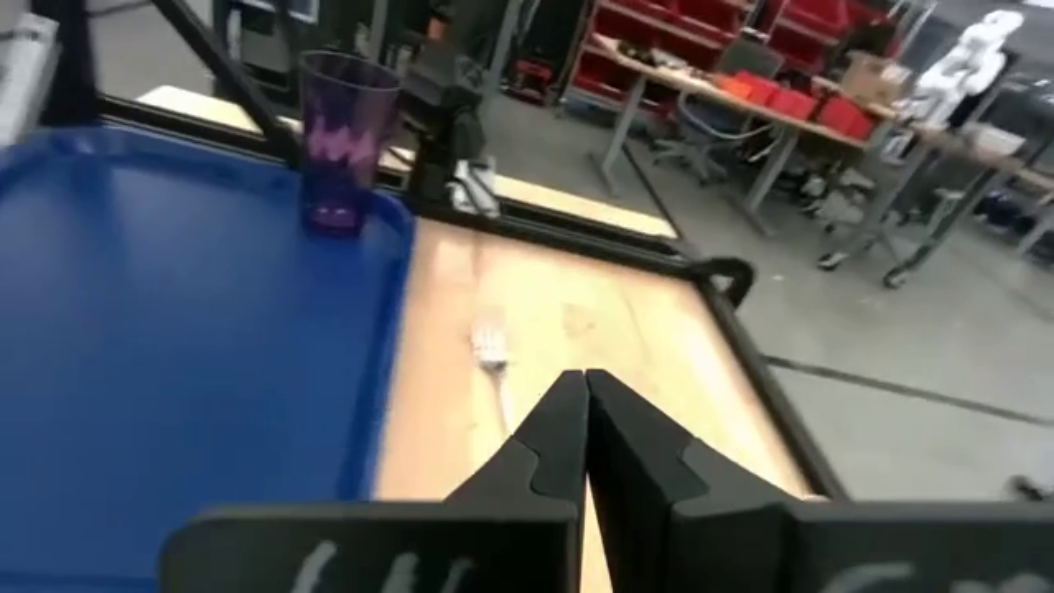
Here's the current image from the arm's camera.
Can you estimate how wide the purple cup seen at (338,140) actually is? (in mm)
74 mm
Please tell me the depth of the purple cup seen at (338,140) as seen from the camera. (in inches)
18.4 in
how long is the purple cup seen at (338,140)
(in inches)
6.5 in
